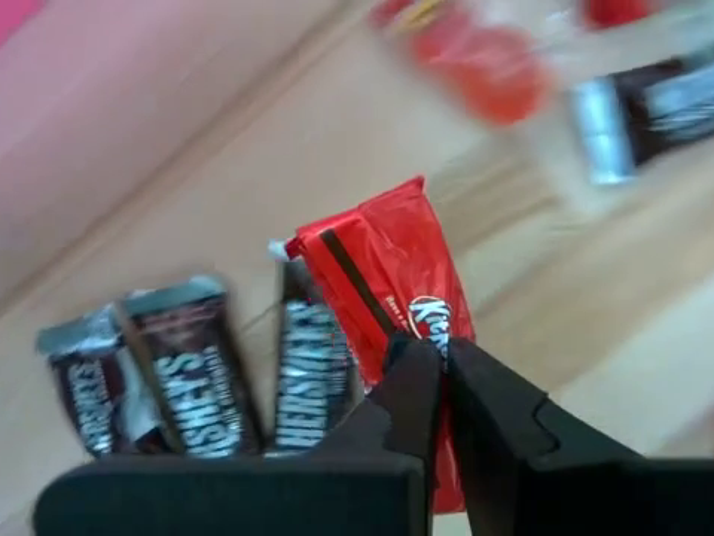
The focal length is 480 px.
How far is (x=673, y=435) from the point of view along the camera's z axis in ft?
0.550

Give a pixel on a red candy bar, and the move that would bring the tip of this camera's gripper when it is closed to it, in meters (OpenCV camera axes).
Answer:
[383,283], offset (-0.014, -0.017, 0.000)

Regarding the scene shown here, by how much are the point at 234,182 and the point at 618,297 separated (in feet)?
0.435

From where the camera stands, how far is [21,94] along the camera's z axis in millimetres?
152

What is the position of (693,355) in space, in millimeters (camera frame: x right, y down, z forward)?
(120, 31, 160)

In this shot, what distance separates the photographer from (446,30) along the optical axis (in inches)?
5.49

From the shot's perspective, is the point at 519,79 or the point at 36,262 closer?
the point at 519,79

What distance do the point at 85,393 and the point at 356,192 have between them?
0.359ft

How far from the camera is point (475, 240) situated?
0.509 feet

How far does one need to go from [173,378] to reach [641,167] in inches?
6.51

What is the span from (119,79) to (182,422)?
108mm

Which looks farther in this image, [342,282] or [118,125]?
[118,125]

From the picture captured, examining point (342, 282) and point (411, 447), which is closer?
point (411, 447)

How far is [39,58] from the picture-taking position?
0.490 ft

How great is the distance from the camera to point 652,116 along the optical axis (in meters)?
0.141

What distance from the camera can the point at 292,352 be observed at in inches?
6.23

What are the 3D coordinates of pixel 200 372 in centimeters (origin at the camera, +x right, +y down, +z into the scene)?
(-5.1, 3.4, 16.1)

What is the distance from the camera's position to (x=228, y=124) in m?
0.151
